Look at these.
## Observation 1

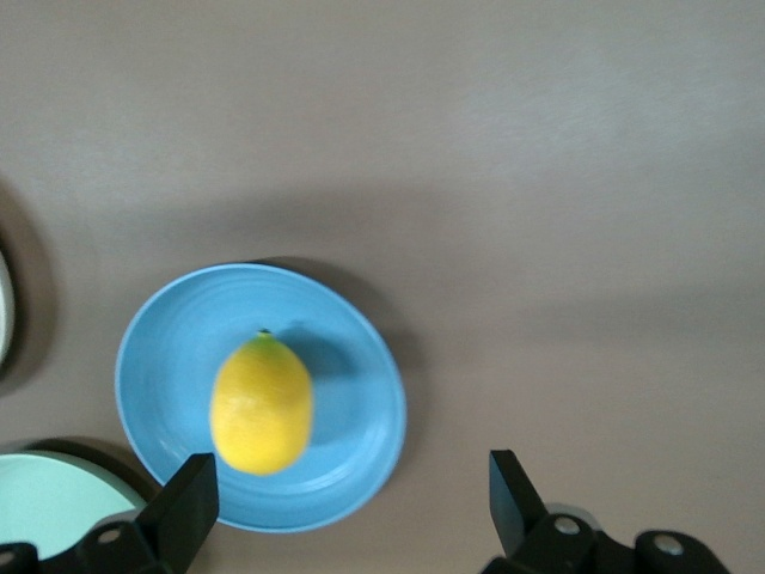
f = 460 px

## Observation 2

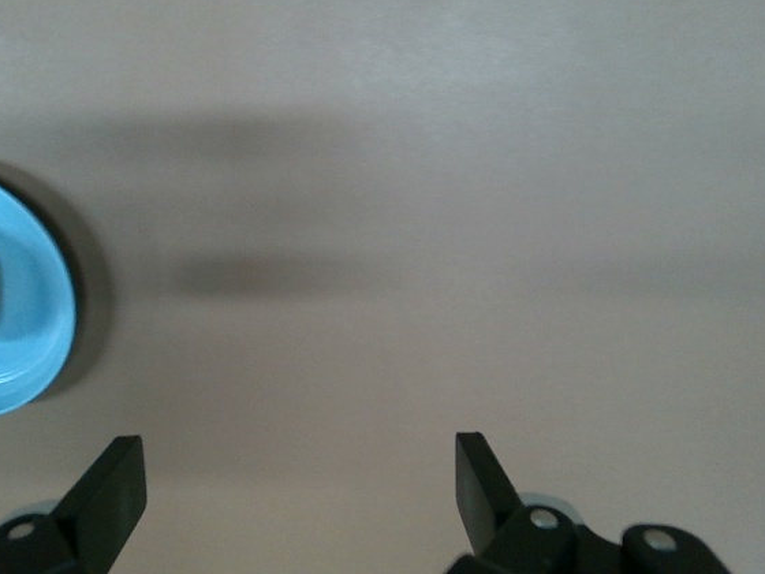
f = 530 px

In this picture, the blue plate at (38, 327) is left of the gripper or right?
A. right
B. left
B. left
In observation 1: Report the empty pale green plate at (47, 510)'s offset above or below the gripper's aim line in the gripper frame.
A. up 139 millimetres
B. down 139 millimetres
B. down 139 millimetres
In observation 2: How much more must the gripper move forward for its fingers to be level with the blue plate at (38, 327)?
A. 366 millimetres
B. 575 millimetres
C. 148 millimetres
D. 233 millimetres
D. 233 millimetres
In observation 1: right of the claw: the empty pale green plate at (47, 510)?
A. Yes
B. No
B. No
